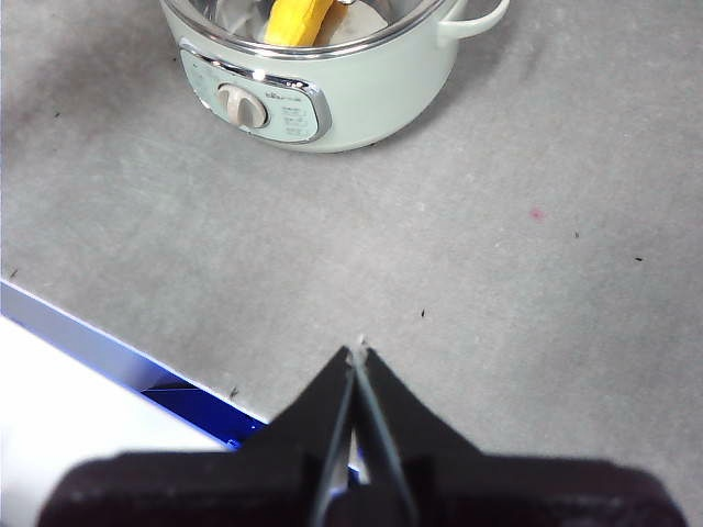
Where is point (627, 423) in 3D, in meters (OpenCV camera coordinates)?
(0.202, 0.122, 0.376)

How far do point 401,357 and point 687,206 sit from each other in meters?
0.280

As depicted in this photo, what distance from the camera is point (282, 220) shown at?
1.428ft

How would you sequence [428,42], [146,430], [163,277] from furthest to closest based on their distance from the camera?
[163,277], [146,430], [428,42]

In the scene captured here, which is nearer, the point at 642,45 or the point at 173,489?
the point at 173,489

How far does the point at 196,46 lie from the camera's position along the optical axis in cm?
35.1

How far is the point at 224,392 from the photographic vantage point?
1.278ft

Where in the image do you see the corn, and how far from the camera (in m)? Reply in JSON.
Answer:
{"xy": [298, 20], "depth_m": 0.403}

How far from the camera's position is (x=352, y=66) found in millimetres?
335

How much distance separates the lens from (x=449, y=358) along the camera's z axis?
0.394 m

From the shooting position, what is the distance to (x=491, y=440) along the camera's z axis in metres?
0.374

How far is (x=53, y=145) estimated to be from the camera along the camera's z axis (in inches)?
18.23

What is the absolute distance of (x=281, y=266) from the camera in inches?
16.61

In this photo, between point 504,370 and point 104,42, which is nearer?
point 504,370

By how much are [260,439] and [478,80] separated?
0.463 m

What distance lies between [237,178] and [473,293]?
233 mm

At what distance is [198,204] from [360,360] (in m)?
0.361

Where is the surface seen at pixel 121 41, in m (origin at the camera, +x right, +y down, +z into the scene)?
(-0.240, -0.222, 0.499)
